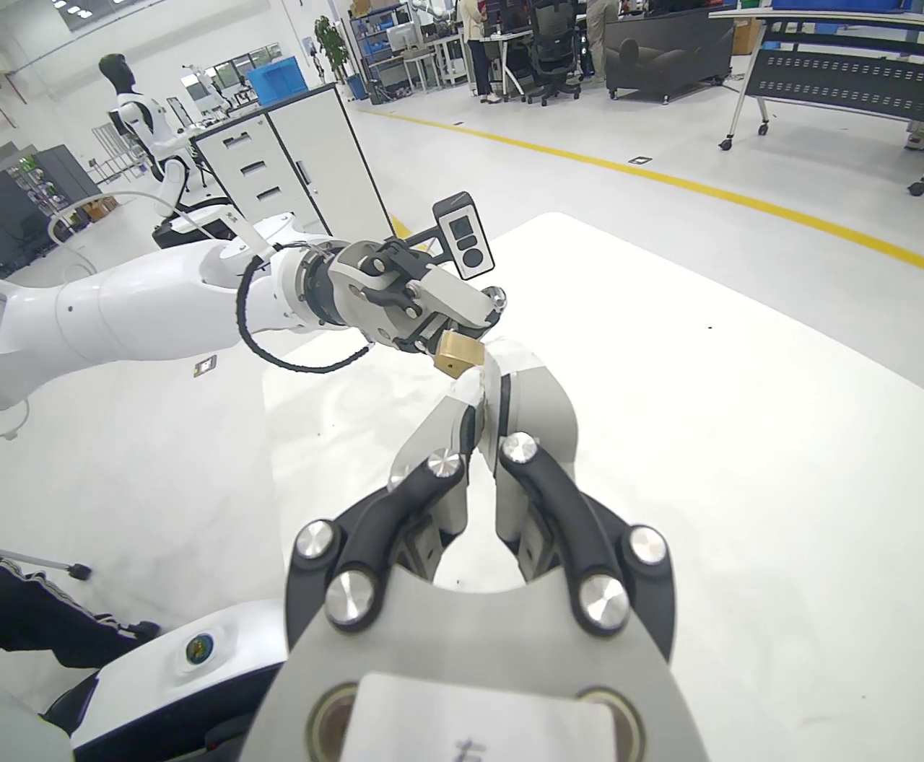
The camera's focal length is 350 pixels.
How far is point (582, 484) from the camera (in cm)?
31.2
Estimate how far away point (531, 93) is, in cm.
425.2
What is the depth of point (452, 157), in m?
3.623
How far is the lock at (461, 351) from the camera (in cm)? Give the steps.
True span ~ 2.4 cm
Edge pixels: (452, 378), (467, 336)
Span in the image = sqrt((467 - 452)**2 + (378 - 336)**2) = 45 px
Depth = focal length * true span / span in the image = 350 * 2.4 / 45 = 18.7 cm
